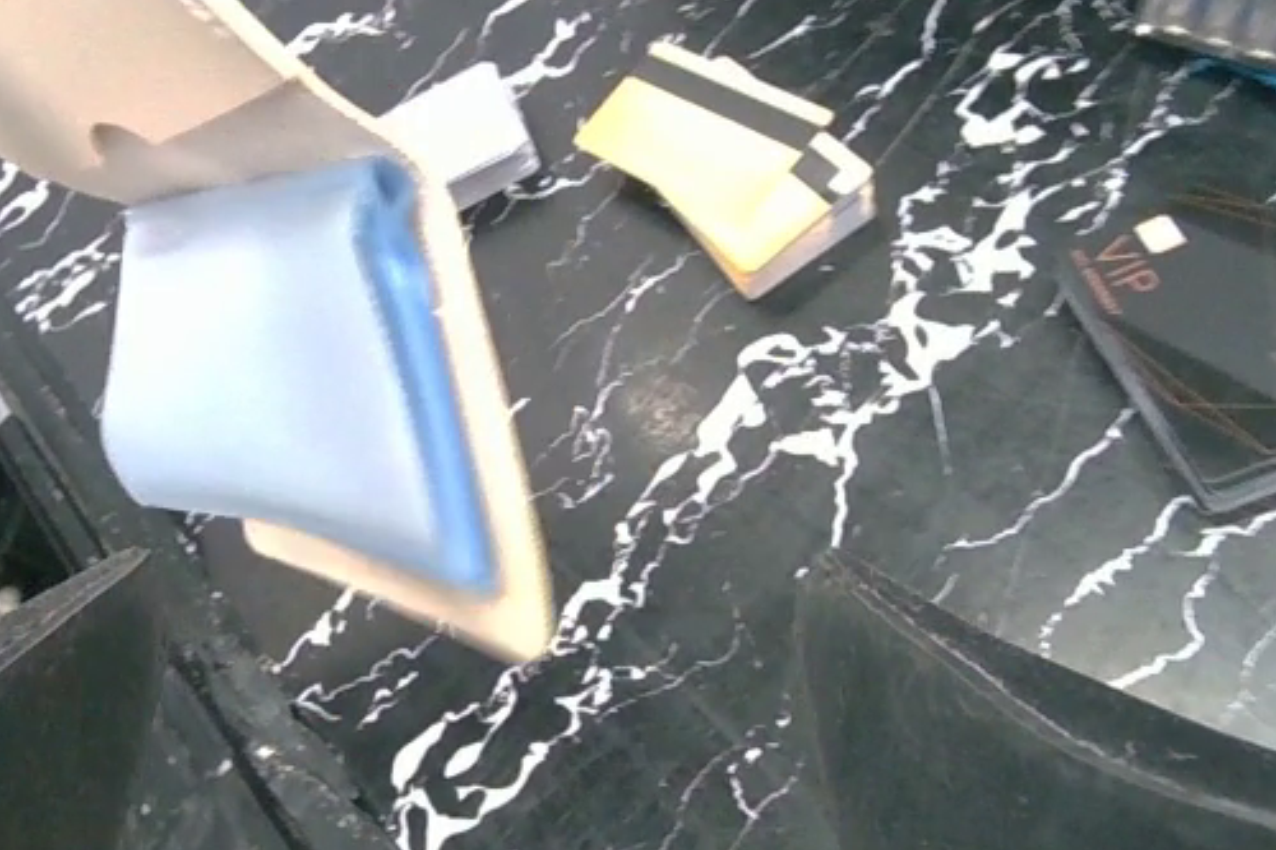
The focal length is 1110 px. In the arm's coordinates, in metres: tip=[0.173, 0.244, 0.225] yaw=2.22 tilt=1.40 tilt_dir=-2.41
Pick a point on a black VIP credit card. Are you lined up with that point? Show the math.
Black VIP credit card: at (1267, 391)
Spot straight below the gripper: (802, 816)
Offset right in the picture: about 0.142 m
Offset up in the picture: about 0.093 m
Picture right, in the arm's axes = (cos(yaw), sin(yaw)) = (cos(2.22), sin(2.22)) = (-0.605, 0.797)
Picture up, in the arm's axes = (-sin(yaw), cos(yaw)) = (-0.797, -0.605)
Move = offset right * picture right + offset up * picture up = 0.142 * (-0.605, 0.797) + 0.093 * (-0.797, -0.605) = (-0.160, 0.057) m
Target = tip + move = (0.173, 0.244) + (-0.160, 0.057) = (0.013, 0.301) m
Length of the move = sqrt((-0.160)^2 + 0.057^2) = 0.170 m
Lined up (within 0.02 m)? 0.170 >= 0.02, so no
